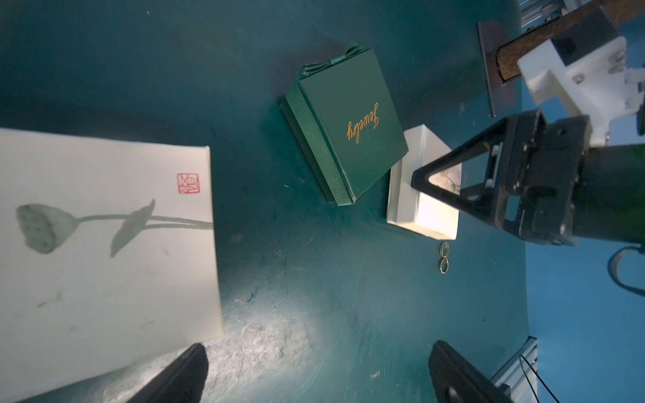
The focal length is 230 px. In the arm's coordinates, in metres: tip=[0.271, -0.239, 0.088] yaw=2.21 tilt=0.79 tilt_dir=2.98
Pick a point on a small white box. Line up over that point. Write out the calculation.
Small white box: at (422, 209)
Going straight down, the gripper lands at: (255, 297)
Gap right in the picture ≈ 0.137 m
Gap up in the picture ≈ 0.060 m
Picture right, in the arm's axes = (cos(yaw), sin(yaw)) = (cos(2.21), sin(2.21)) = (-0.597, 0.803)
Picture up, in the arm's axes = (-sin(yaw), cos(yaw)) = (-0.803, -0.597)
Move = gap right * picture right + gap up * picture up = 0.137 * (-0.597, 0.803) + 0.060 * (-0.803, -0.597) = (-0.130, 0.074) m
Goal = tip + move = (0.271, -0.239) + (-0.130, 0.074) = (0.141, -0.165) m
Distance to move = sqrt((-0.130)^2 + 0.074^2) = 0.150 m
Lined up already (within 0.02 m)? 0.150 >= 0.02, so no
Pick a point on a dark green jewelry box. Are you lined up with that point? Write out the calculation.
Dark green jewelry box: at (349, 126)
Going straight down, the gripper lands at: (255, 297)
Gap right in the picture ≈ 0.052 m
Gap up in the picture ≈ 0.112 m
Picture right, in the arm's axes = (cos(yaw), sin(yaw)) = (cos(2.21), sin(2.21)) = (-0.597, 0.803)
Picture up, in the arm's axes = (-sin(yaw), cos(yaw)) = (-0.803, -0.597)
Move = gap right * picture right + gap up * picture up = 0.052 * (-0.597, 0.803) + 0.112 * (-0.803, -0.597) = (-0.121, -0.025) m
Goal = tip + move = (0.271, -0.239) + (-0.121, -0.025) = (0.150, -0.264) m
Distance to move = sqrt((-0.121)^2 + (-0.025)^2) = 0.124 m
Lined up (within 0.02 m)? 0.124 >= 0.02, so no
